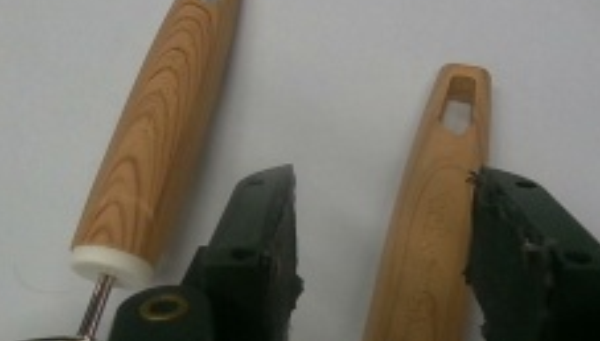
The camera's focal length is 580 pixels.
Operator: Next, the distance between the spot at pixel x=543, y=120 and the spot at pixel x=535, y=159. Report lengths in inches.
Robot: Estimated: 0.6 inches.
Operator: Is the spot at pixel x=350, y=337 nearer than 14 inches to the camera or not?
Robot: yes
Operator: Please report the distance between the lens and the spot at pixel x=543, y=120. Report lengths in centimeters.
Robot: Looks like 17.6 centimeters.
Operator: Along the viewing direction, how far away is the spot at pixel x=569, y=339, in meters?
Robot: The spot at pixel x=569, y=339 sits about 0.071 meters away.
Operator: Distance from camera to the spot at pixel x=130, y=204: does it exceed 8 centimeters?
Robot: yes
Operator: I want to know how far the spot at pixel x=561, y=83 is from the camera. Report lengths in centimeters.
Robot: Looks like 18.1 centimeters.
